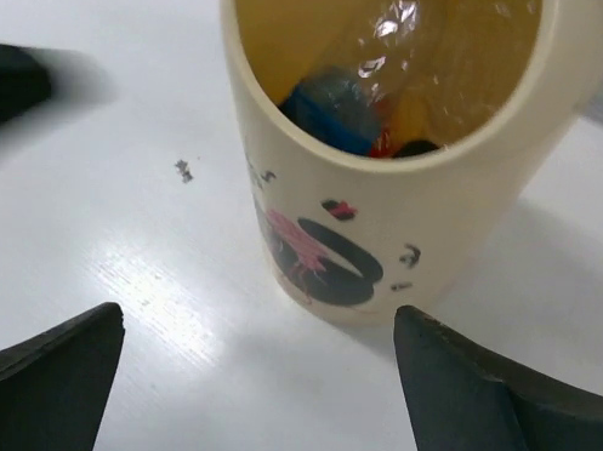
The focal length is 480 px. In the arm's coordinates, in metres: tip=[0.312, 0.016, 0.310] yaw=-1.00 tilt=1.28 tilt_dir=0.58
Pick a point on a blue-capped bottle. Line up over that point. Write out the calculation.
Blue-capped bottle: pixel (343, 102)
Where the gripper would land: (287, 407)
Gap right in the image: about 0.049 m
Gap up in the image: about 0.202 m
Image right, in the arm's axes = (cos(yaw), sin(yaw)) = (cos(-1.00), sin(-1.00)) = (0.540, -0.841)
Image up, in the arm's axes = (-sin(yaw), cos(yaw)) = (0.841, 0.540)
Move = gap right * image right + gap up * image up = 0.049 * (0.540, -0.841) + 0.202 * (0.841, 0.540) = (0.196, 0.068) m
Target = tip + move = (0.312, 0.016) + (0.196, 0.068) = (0.508, 0.084) m
Length of the move = sqrt(0.196^2 + 0.068^2) = 0.207 m
Lined up before moving (within 0.02 m)? 0.207 >= 0.02, so no
